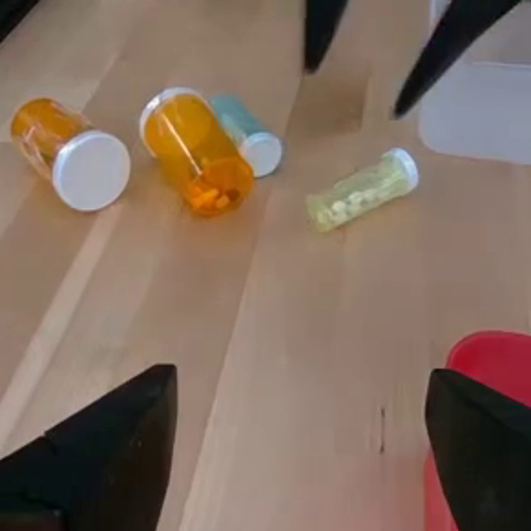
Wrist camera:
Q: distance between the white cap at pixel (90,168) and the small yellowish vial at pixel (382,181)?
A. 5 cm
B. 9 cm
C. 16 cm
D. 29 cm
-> C
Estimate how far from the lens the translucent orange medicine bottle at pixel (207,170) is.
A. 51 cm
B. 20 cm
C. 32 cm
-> C
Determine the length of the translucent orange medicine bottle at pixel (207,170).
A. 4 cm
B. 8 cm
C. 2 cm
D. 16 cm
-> B
